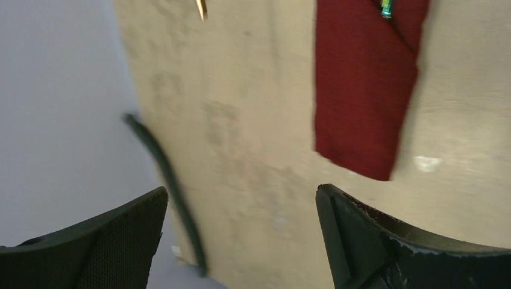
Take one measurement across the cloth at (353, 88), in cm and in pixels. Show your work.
Real span ≈ 8.1 cm
Edge pixels: (315, 87), (412, 90)
Span in the image = sqrt((412 - 315)^2 + (90 - 87)^2) = 97 px
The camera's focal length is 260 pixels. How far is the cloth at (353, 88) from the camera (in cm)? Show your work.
Distance = focal length * real span / span in the image = 260 * 8.1 / 97 = 21.7 cm
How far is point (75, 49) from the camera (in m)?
0.474
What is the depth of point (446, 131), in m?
0.211
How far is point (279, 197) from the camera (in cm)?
35.7
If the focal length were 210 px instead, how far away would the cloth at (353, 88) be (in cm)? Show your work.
Distance = focal length * real span / span in the image = 210 * 8.1 / 97 = 17.5 cm
